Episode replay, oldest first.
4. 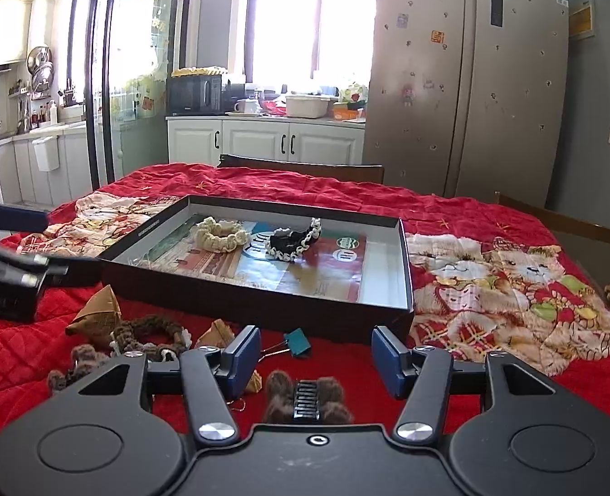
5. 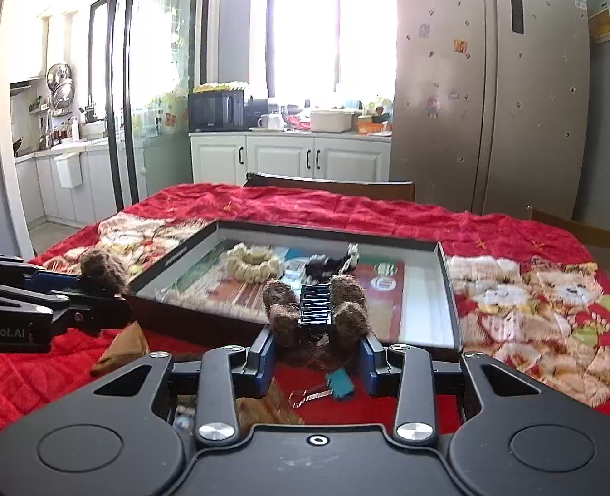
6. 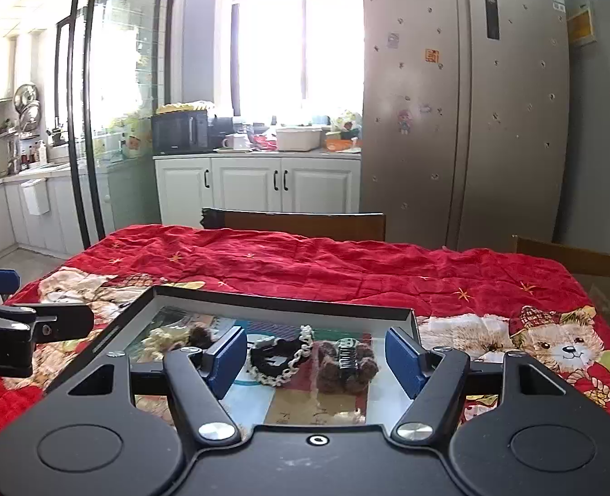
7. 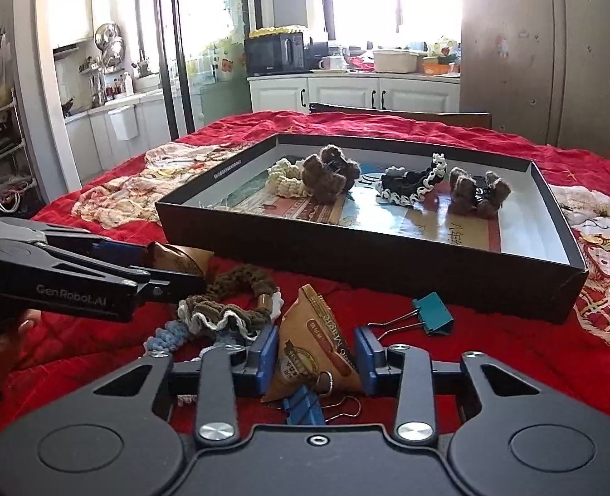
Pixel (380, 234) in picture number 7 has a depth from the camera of 8 inches.
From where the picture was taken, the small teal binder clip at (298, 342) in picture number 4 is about 11 inches away.
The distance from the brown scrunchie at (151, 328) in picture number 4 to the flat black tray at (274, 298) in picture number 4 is 4 inches.
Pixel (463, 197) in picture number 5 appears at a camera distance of 54 inches.
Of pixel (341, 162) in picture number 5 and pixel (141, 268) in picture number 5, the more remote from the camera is pixel (341, 162) in picture number 5.
